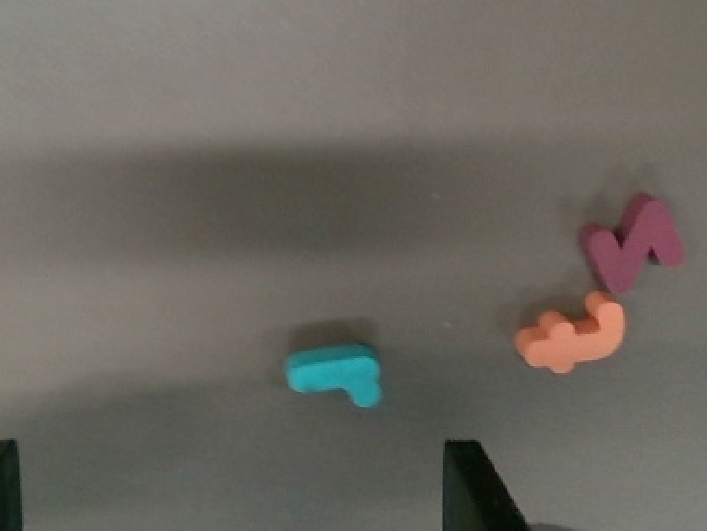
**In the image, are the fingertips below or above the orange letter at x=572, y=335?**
Below.

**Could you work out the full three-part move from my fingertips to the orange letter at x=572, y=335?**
Right by 9.7 cm, up by 1.3 cm, forward by 4.8 cm.

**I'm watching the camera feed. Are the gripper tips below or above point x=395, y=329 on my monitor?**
Below.

